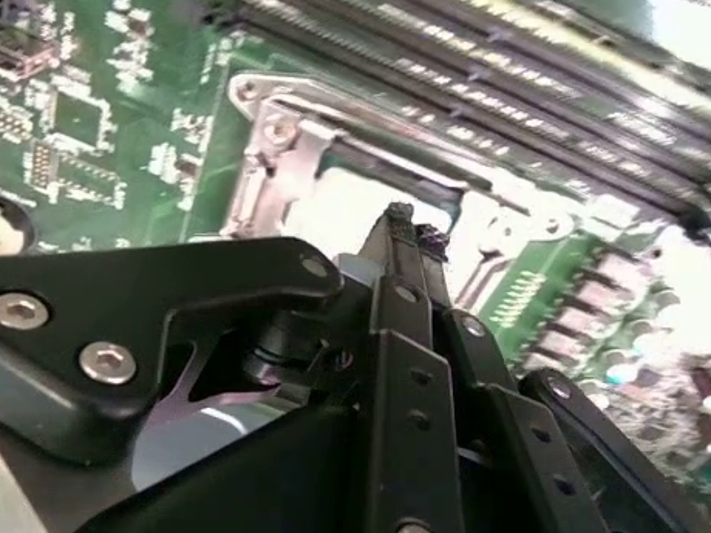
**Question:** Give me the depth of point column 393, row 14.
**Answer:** 15.2 centimetres.

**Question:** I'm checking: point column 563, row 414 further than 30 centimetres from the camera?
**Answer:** No.

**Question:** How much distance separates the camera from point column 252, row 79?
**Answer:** 16.7 centimetres.

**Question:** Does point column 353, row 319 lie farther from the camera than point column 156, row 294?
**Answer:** Yes.

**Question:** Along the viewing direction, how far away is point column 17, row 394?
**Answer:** 6.7 centimetres.

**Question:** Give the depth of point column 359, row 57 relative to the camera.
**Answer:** 15.9 centimetres.

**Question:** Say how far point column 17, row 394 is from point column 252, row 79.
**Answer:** 11.9 centimetres.

